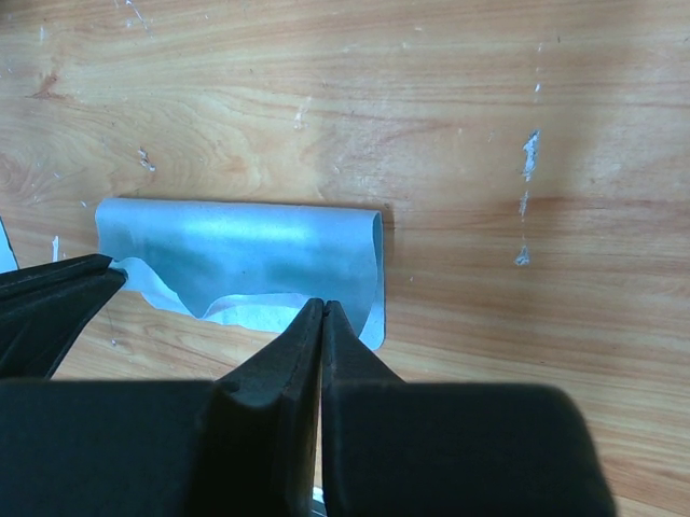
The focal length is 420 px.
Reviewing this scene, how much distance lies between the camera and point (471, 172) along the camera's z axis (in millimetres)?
132

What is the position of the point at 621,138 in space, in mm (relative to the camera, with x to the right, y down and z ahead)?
(76, -32, 112)

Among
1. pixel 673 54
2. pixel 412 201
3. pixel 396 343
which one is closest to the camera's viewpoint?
pixel 673 54

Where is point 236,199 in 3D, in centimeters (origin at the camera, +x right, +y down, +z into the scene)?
(-4.4, -2.3, 17.5)

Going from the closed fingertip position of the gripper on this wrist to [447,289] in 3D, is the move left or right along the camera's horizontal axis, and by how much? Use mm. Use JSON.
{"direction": "right", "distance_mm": 44}

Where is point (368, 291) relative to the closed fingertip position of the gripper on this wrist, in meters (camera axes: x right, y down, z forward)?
(0.016, -0.006, 0.005)

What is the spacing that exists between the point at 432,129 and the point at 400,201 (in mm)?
26

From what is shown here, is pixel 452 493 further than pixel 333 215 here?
No

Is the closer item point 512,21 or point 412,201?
point 512,21

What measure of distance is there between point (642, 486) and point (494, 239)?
0.341 ft

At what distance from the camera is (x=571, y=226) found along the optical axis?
12.5 centimetres

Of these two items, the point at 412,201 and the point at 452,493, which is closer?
the point at 452,493

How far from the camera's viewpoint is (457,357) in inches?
6.25

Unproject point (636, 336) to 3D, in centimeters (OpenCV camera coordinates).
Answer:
(9.2, 2.5, 12.9)

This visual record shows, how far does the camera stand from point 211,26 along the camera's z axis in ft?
0.49

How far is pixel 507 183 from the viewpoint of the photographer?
0.13 m

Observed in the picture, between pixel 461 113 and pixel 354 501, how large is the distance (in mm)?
121

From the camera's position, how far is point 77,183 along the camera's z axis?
21.6cm

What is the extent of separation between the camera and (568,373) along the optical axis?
14.3 cm

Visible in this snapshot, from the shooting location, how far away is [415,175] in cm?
14.0

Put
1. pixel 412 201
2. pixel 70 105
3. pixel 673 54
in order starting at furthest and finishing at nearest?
1. pixel 70 105
2. pixel 412 201
3. pixel 673 54

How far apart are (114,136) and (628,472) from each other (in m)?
0.25

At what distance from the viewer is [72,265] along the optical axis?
175 mm

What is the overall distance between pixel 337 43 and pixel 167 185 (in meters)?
0.10

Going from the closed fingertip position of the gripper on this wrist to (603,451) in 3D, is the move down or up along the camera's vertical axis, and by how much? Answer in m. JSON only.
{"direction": "down", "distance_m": 0.051}

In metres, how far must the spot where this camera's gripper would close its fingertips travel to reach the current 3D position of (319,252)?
0.02

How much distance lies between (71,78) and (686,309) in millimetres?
253
